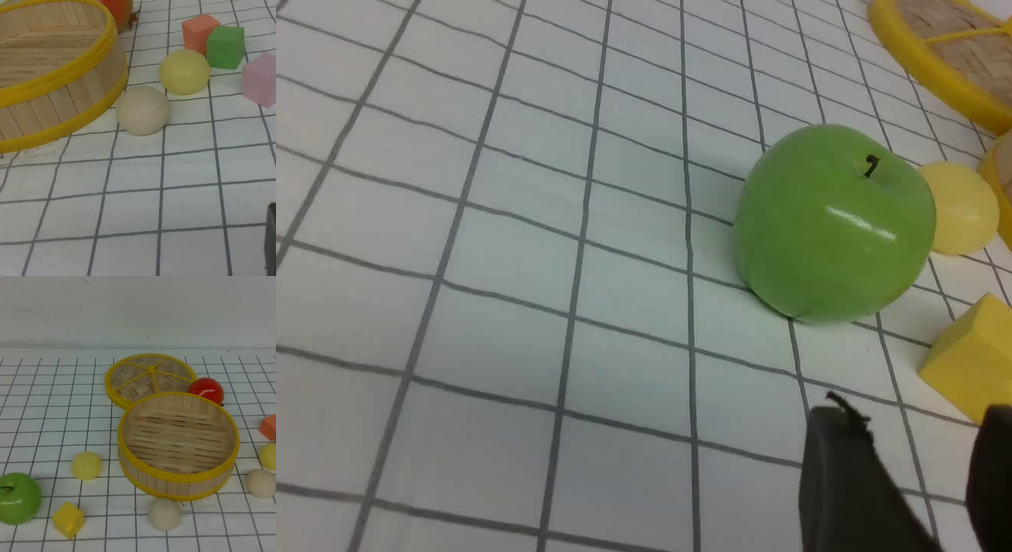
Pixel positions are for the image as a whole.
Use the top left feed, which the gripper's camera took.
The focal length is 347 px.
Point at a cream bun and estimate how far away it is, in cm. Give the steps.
Pixel: (143, 111)
Endpoints: (116, 114), (169, 106)
Size in the image = sqrt((169 - 116)**2 + (114 - 106)**2) = 54 px
True size ~ 5.2 cm
Distance from the camera = focal length * true size / size in the image = 347 * 5.2 / 54 = 33.4 cm
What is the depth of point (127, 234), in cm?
25.8
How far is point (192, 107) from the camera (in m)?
0.359
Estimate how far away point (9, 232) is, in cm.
27.9
